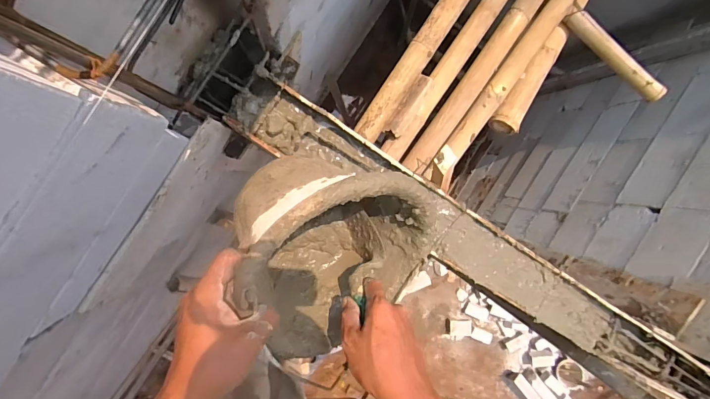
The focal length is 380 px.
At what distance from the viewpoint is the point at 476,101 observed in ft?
3.824

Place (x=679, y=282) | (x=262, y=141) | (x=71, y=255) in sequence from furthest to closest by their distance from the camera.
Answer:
(x=679, y=282) → (x=262, y=141) → (x=71, y=255)

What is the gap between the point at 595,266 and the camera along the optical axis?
1374mm

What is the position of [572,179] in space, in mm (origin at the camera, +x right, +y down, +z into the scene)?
(1001, -90, 1766)

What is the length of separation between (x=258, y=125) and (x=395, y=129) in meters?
0.508

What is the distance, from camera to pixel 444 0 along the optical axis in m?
1.101

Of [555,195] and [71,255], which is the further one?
[555,195]

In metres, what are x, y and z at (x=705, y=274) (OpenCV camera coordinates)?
(0.974, 0.207, 1.067)

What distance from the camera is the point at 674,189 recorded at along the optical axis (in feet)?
4.187

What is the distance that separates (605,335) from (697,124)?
0.945 m

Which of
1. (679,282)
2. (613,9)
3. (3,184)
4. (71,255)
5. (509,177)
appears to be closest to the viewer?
(3,184)

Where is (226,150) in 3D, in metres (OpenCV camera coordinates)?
(-0.285, -0.108, 0.848)

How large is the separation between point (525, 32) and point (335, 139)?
79.7cm

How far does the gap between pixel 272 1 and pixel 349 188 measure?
15.11 inches

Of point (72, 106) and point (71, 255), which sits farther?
point (71, 255)

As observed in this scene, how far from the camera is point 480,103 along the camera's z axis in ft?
3.814

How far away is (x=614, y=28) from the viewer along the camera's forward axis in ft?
5.914

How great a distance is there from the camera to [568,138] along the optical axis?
1933mm

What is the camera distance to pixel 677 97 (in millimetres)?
1477

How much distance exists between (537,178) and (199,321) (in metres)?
2.020

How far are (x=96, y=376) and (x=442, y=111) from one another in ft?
4.268

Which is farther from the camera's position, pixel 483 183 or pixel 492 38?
pixel 483 183

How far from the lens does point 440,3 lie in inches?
43.39
